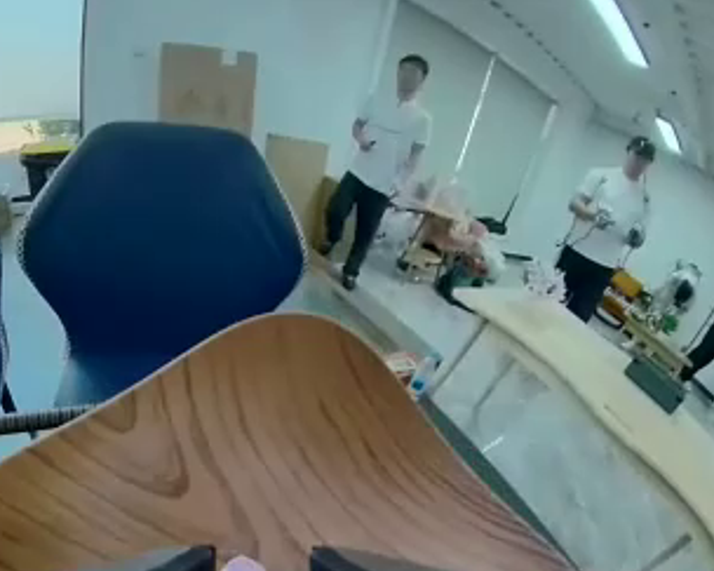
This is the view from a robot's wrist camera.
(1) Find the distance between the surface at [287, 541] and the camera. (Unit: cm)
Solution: 14.6
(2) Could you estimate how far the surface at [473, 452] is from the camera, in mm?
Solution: 1220
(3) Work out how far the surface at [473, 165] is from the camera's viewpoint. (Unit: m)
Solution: 4.619
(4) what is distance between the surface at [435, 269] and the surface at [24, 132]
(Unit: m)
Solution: 3.737
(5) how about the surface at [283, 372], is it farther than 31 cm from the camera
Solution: no
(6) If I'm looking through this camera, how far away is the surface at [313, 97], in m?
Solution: 2.985
